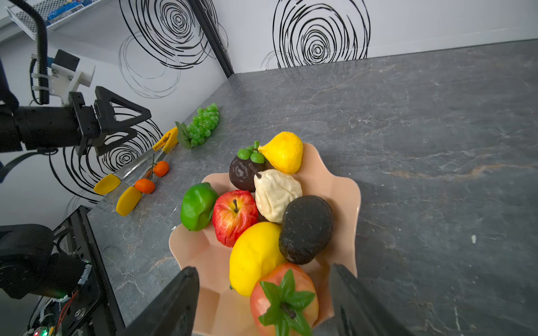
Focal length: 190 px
### How far in front of the tool tip does the tomato at <283, 300> sit along the gripper's pointing direction, ignoring sideways offset?
A) 2.6 centimetres
B) 3.8 centimetres
A) 2.6 centimetres

### In this picture, the tomato at <283, 300> is left of the gripper or right?
A) right
B) left
A) right

